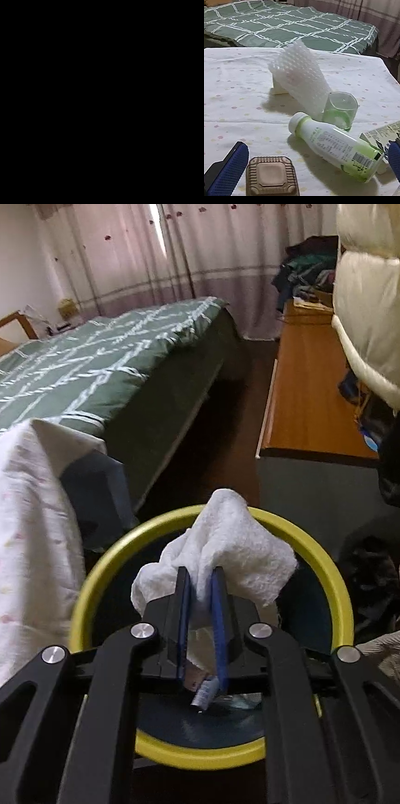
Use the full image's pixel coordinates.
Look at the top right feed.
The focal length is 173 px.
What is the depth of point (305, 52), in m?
0.327
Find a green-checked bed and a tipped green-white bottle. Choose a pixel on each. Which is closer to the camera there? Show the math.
Green-checked bed: at (278, 24), depth ≈ 148.1 cm
Tipped green-white bottle: at (334, 146), depth ≈ 22.3 cm
Compare the depths: 22.3 < 148.1
Answer: tipped green-white bottle
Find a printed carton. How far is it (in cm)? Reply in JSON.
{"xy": [399, 135], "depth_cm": 28.3}
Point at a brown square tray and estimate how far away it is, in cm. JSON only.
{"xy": [272, 182], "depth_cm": 18.4}
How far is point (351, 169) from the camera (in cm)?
20.3
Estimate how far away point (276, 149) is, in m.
0.259
